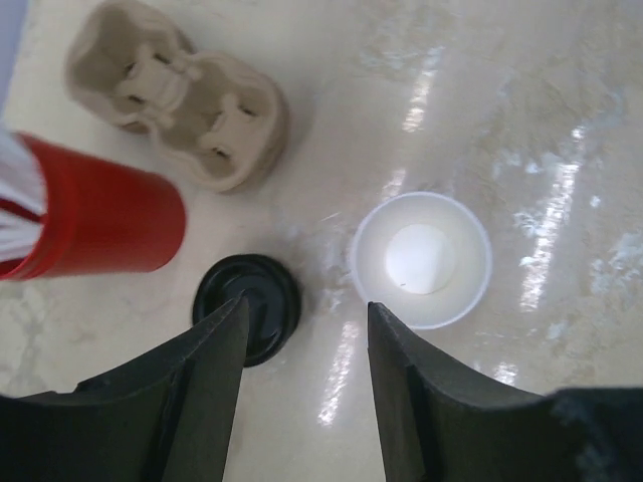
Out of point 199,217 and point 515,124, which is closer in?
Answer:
Should be point 515,124.
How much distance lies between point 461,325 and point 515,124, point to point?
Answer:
Best guess: 175 mm.
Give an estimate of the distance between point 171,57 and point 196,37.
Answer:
Best guess: 51 mm.
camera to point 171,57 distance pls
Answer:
It's roughly 368 mm from the lens.
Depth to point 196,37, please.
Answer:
About 401 mm.
